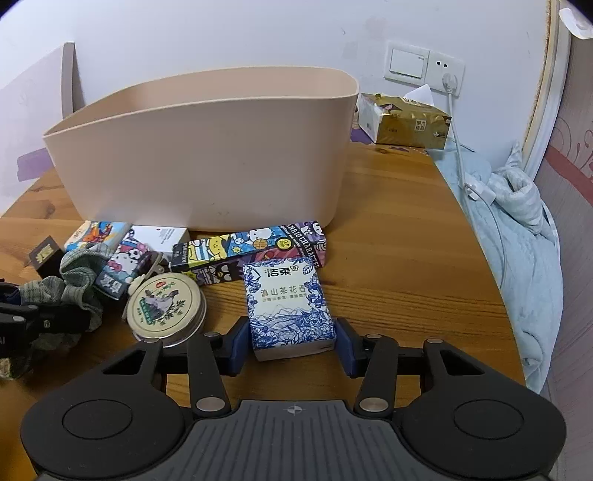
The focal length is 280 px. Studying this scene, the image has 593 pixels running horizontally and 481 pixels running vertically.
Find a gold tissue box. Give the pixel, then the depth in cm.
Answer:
[404,122], 35.8 cm

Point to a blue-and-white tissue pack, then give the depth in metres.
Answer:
(287, 303), 0.141 metres

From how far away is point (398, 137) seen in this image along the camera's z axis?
37.8cm

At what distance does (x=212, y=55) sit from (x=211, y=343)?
0.606 meters

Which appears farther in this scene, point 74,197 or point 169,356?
point 74,197

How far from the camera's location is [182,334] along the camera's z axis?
0.147 metres

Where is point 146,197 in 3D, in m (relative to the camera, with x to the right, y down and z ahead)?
(-0.118, -0.051, 0.194)

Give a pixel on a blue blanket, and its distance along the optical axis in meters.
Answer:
(519, 229), 0.355 meters

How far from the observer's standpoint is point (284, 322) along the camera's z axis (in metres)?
0.134

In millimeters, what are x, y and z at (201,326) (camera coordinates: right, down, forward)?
(-58, 41, 163)

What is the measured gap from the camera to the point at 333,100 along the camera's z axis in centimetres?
13.9

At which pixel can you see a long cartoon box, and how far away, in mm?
(252, 248), 188 mm

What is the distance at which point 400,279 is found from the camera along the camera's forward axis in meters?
0.201

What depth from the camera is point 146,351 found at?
0.261 feet

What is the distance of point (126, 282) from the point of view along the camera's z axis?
0.549 feet

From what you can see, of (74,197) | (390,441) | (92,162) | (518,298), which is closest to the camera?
(390,441)

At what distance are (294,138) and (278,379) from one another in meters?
0.142

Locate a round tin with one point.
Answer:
(167,307)

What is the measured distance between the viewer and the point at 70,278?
0.141 meters

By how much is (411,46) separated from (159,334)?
61.1 cm

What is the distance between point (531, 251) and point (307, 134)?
41.7 centimetres

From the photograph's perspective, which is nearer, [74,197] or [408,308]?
[408,308]
